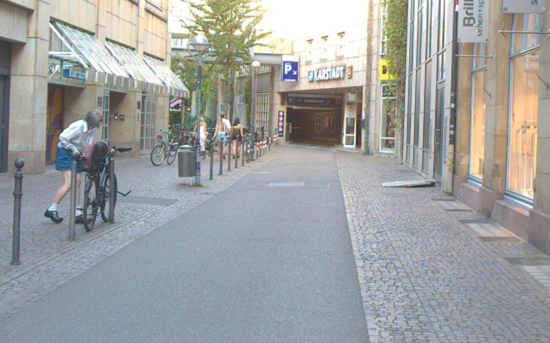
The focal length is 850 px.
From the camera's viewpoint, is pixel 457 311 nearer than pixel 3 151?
Yes

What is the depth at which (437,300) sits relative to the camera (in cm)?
733

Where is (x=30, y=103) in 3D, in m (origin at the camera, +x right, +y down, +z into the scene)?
(-6.04, -1.60, 20.67)

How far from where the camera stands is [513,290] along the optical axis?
25.7 feet

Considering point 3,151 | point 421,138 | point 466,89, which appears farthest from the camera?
point 421,138

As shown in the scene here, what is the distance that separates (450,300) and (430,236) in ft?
13.7

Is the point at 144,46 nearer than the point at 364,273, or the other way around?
the point at 364,273

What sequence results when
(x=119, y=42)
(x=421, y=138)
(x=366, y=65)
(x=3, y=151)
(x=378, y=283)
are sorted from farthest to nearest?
(x=366, y=65), (x=119, y=42), (x=421, y=138), (x=3, y=151), (x=378, y=283)

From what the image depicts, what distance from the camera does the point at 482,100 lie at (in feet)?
57.6

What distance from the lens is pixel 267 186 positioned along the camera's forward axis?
20.6 meters

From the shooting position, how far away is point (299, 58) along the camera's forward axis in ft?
167

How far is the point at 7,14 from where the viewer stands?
19163mm

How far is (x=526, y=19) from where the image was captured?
12.6m

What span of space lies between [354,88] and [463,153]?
89.4ft

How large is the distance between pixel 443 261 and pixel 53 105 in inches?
706

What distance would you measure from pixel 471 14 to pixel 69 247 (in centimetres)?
778

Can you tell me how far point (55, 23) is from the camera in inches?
876

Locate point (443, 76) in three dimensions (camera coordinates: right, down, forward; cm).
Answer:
(402, -217, 2018)

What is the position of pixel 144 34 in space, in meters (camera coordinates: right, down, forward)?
(-4.95, -4.97, 31.85)

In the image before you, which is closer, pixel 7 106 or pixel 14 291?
pixel 14 291

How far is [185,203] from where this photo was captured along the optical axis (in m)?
16.5

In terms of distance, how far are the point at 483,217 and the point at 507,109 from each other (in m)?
1.71

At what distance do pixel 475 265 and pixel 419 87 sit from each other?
1837 cm
